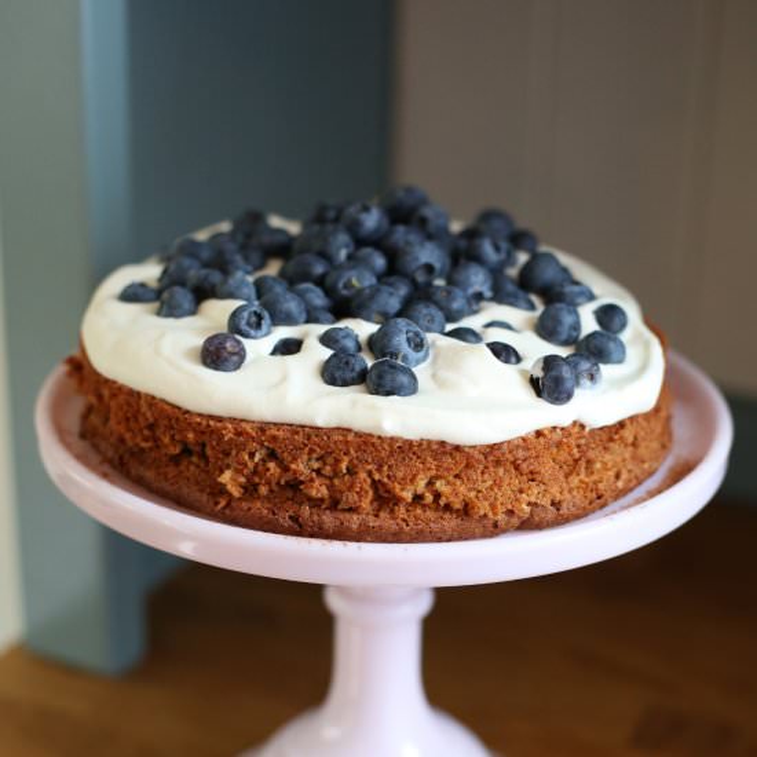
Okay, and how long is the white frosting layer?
19.0 cm

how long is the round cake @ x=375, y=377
20.2 cm

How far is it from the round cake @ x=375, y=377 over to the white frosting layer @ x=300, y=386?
2.5 cm

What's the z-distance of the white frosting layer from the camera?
61.4 cm

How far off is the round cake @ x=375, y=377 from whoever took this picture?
60.9 cm

